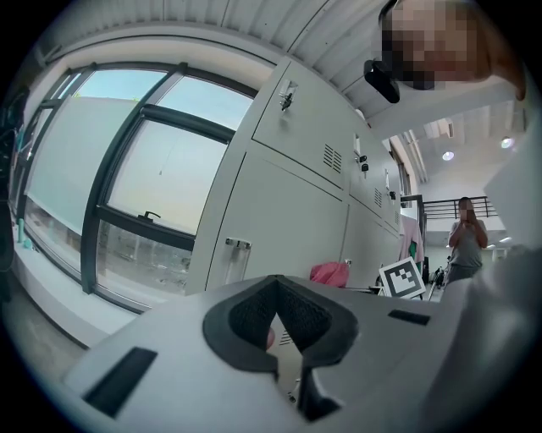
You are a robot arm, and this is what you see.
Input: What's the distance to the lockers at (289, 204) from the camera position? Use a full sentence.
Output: From the lens, the lockers at (289, 204) are about 24.1 cm away.
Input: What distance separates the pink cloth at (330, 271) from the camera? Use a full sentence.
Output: From where the picture was taken, the pink cloth at (330, 271) is about 23.2 cm away.
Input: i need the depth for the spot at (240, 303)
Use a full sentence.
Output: The image puts the spot at (240, 303) at a depth of 6.6 cm.
